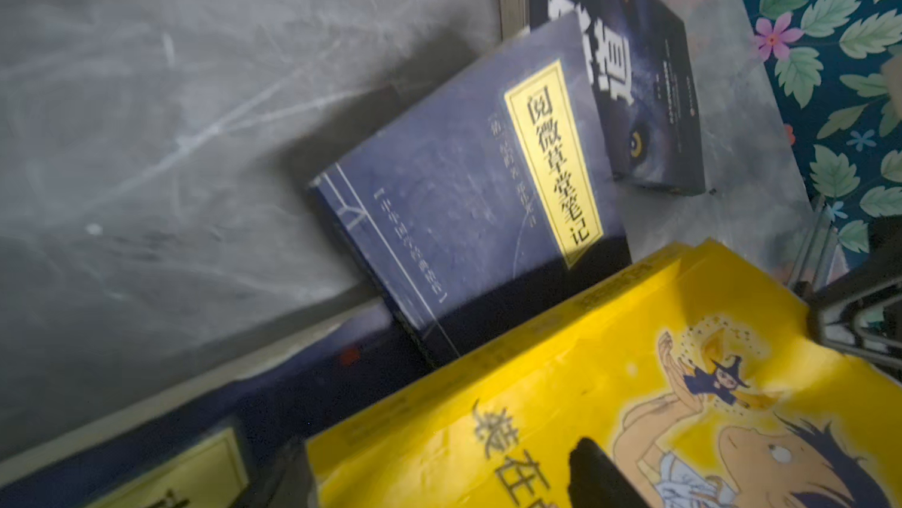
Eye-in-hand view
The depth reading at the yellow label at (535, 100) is one hundred seventy-five millimetres.
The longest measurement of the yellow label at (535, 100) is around eighty-six millimetres.
